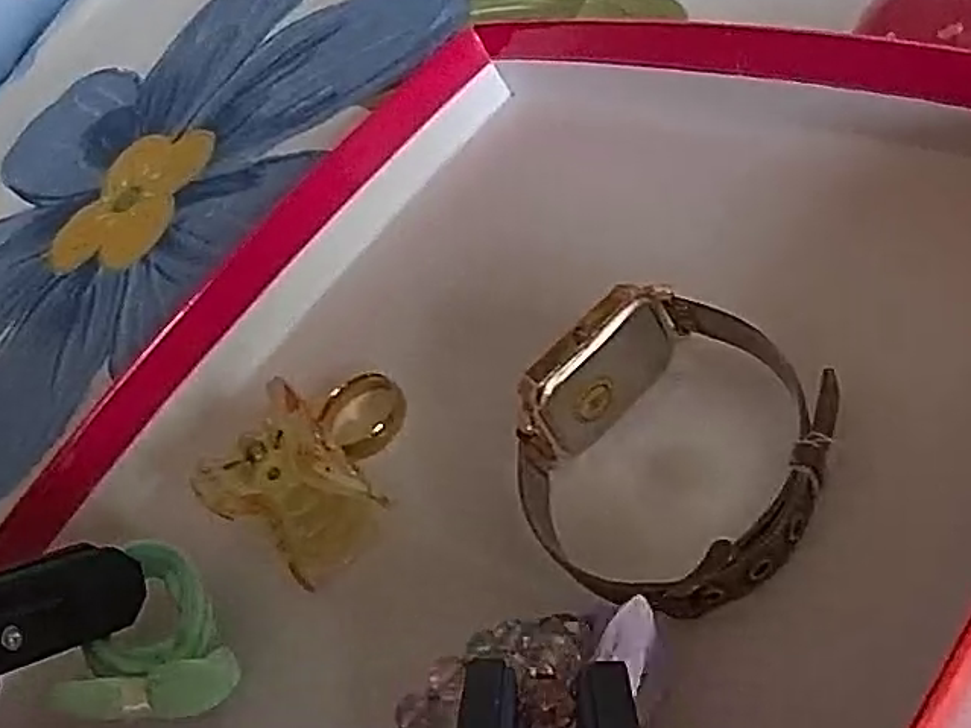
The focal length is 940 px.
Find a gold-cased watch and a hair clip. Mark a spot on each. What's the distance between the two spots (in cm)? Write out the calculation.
Gold-cased watch: pixel (594, 373), depth ≈ 18.1 cm
Hair clip: pixel (290, 476), depth ≈ 19.0 cm
Difference across the image ≈ 6.5 cm
Depth difference = 19.0 - 18.1 = 0.9 cm
Straight-line distance = sqrt(difference across the image^2 + depth difference^2) = sqrt(6.5^2 + 0.9^2) = 6.6 cm
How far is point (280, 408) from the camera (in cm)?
19.4
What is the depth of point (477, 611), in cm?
17.6
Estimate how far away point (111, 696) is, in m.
0.17
